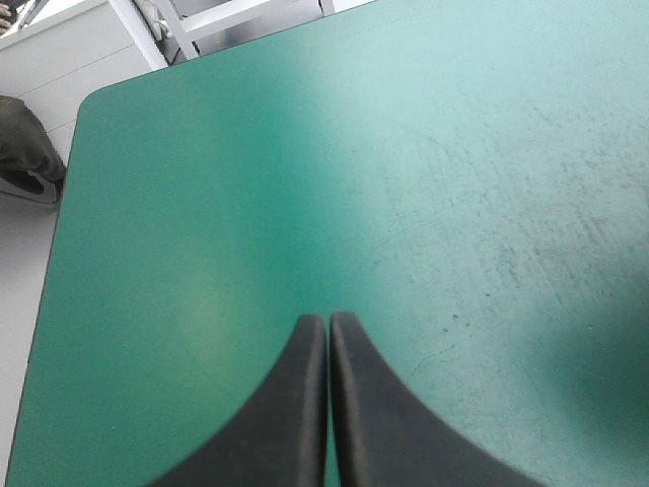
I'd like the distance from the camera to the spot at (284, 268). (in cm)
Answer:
45.2 cm
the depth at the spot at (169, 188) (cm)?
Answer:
55.3 cm
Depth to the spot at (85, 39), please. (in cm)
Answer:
141.8 cm
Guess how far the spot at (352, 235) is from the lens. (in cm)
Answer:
45.4 cm
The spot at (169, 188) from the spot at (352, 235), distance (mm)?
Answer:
223 mm
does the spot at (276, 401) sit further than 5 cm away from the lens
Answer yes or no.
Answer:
yes
